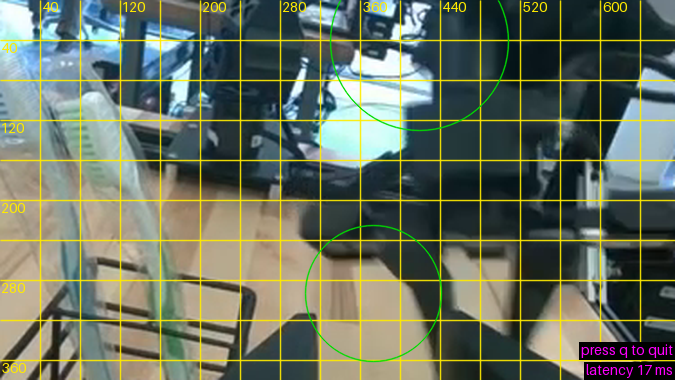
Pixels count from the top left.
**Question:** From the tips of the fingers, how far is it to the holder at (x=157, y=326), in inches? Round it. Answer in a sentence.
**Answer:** The distance from the fingertips to the holder at (x=157, y=326) is 5 inches.

